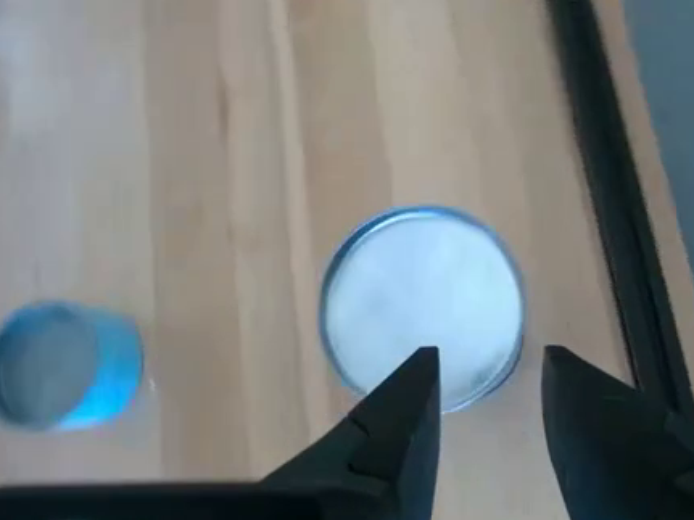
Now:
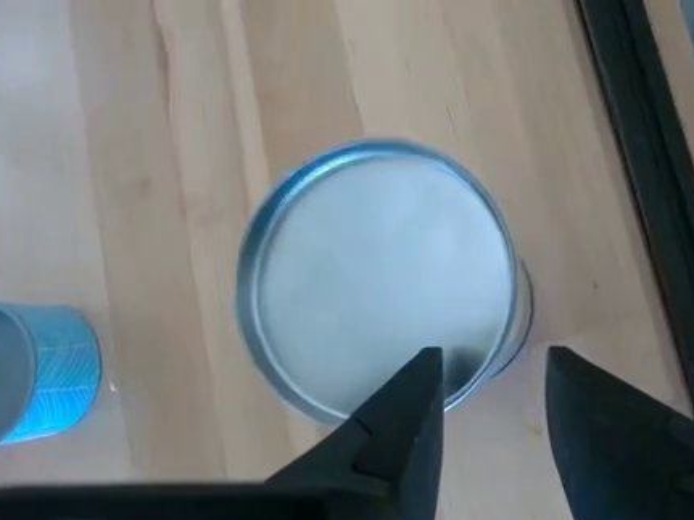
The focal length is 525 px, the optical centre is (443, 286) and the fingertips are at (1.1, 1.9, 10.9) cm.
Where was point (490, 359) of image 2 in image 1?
[495, 375]
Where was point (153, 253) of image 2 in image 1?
[201, 271]
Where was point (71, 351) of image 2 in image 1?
[123, 353]
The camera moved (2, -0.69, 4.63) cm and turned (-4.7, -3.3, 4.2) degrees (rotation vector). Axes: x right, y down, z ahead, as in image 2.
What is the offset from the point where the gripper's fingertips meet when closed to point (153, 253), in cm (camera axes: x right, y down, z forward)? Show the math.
In image 1: (201, 271)
Lens distortion: small
Without the rotation = (201, 271) rotated by (4.7, 3.3, -4.2) degrees = (234, 245)
Shift in x = 234 - 153 = 81 px
Pixels from centre = 234 - 443 = -209 px
Depth = (focal length × move right - pixels from centre × move ahead) / shift = (525 × 2 - (-209) × 4.63) / 81 = (1050 - (-967.67)) / 81 = 2017.67 / 81 = 24.9 cm
Right of the camera = (x - centre x) × depth / focal length = (153 - 443) × 24.9 / 525 = -13.8 cm
Down from the camera = (y - centre y) × depth / focal length = (253 - 286) × 24.9 / 525 = -1.6 cm
From the fingertips = (right, down, depth) - fingertips = (-13.8, -1.6, 24.9) - (1.1, 1.9, 10.9) = (-14.9, -3.5, 14.0) cm
Would closing now pinch that exact spot? no
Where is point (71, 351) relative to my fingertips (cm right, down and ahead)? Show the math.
In image 1: (123, 353)
Lens distortion: small
Without the rotation = (123, 353) rotated by (4.7, 3.3, -4.2) degrees = (170, 329)
Shift in x = 170 - 71 = 99 px
Pixels from centre = 170 - 443 = -273 px
Depth = (focal length × move right - pixels from centre × move ahead) / shift = (525 × 2 - (-273) × 4.63) / 99 = (1050 - (-1263.99)) / 99 = 2313.99 / 99 = 23.4 cm
Right of the camera ≈ -16.8 cm
Down from the camera ≈ 2.9 cm
From the fingertips = (right, down, depth) - fingertips = (-16.8, 2.9, 23.4) - (1.1, 1.9, 10.9) = (-17.9, 1.0, 12.5) cm
Would closing now pinch that exact spot? no
